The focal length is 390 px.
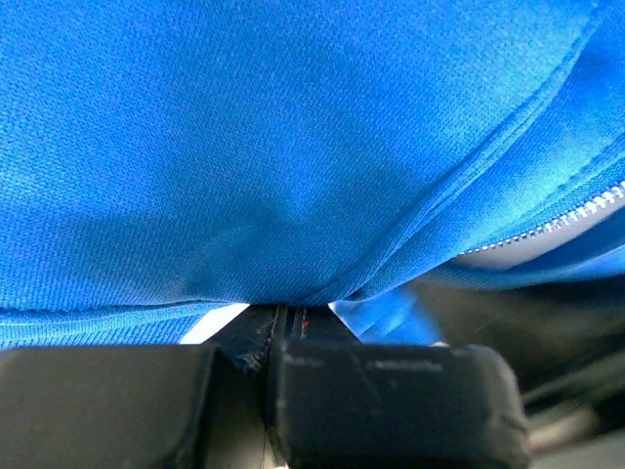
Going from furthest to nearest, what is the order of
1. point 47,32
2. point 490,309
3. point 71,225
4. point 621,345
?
point 490,309, point 621,345, point 71,225, point 47,32

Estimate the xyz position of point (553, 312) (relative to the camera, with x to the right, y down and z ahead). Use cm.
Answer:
(9.4, 2.9, 14.8)

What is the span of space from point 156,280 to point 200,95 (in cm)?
5.2

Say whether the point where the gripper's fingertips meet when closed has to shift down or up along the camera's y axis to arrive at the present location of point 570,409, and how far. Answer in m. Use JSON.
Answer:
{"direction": "down", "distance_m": 0.044}

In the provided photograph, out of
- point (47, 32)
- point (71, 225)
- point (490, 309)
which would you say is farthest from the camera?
point (490, 309)

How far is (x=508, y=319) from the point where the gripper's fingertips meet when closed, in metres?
0.091

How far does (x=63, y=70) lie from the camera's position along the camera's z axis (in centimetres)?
7.8

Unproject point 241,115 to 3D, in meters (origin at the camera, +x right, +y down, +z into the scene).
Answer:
(-0.017, -0.029, 0.090)

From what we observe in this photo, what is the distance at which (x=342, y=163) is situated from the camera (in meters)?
0.099

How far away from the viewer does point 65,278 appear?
10.1 centimetres

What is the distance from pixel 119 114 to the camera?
85 mm

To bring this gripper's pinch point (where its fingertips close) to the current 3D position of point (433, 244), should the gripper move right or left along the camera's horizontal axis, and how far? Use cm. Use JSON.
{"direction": "right", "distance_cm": 4.4}

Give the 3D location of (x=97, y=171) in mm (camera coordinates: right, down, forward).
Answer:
(-51, -16, 90)

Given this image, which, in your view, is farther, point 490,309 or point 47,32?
point 490,309

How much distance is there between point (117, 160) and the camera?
89 mm

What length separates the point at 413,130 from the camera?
9.8 centimetres

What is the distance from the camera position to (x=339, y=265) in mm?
115

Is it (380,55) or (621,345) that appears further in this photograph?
(621,345)

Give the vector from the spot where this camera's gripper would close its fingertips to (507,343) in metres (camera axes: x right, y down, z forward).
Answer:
(0.088, 0.027, 0.010)

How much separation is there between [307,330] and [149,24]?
0.072 meters

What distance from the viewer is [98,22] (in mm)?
74

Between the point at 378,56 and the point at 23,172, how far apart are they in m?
0.084

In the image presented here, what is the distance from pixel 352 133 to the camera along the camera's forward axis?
3.76 inches

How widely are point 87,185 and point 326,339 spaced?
0.219 feet

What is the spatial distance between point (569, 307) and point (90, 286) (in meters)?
0.164
